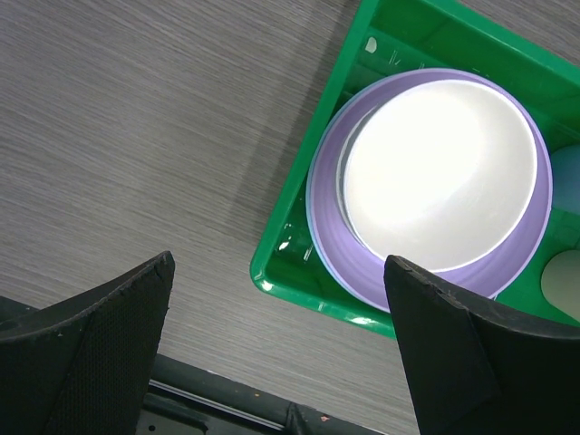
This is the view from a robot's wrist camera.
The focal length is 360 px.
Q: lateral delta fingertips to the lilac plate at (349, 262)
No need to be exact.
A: right by 5 centimeters
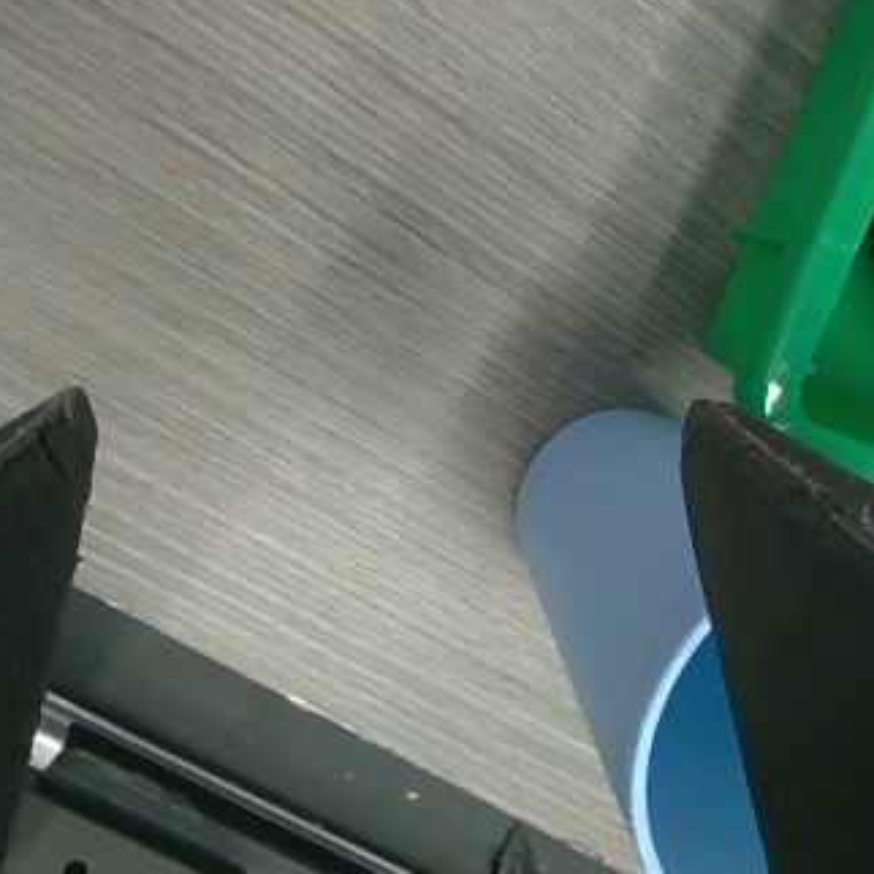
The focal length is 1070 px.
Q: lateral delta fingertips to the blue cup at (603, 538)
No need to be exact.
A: right by 4 centimeters
